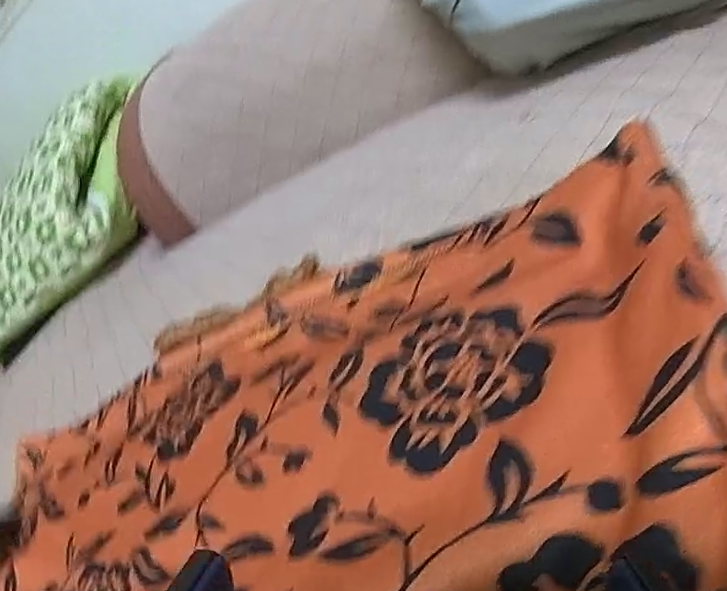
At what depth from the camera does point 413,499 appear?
174 millimetres

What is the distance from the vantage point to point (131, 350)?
0.479 meters

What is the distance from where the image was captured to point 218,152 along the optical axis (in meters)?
0.649

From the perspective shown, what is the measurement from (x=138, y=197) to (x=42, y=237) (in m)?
0.151

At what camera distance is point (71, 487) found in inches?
12.38

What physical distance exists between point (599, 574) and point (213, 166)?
629 millimetres

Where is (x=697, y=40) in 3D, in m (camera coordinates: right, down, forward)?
(0.239, -0.204, 0.341)

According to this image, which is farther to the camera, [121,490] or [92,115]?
[92,115]

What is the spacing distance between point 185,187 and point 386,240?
40.9cm

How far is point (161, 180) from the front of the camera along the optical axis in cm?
68.4

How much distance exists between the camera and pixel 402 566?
0.155m

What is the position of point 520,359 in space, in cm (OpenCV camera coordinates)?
(5.6, 2.2, 19.5)

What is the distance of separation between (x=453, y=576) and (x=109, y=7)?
986 mm

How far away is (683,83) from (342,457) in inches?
12.24

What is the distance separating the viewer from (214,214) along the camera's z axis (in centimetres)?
67.9

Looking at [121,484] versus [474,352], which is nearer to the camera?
[474,352]

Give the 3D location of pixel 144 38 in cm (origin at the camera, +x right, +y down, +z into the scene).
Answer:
(-36.7, -44.3, 83.4)

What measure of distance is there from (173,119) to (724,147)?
23.88 inches

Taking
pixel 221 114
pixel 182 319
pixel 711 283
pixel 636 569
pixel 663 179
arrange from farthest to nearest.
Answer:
pixel 221 114, pixel 182 319, pixel 663 179, pixel 711 283, pixel 636 569

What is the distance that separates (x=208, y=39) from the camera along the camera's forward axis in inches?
25.30

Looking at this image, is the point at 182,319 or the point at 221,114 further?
the point at 221,114

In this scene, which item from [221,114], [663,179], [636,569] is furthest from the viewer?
[221,114]

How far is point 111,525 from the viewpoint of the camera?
0.261m
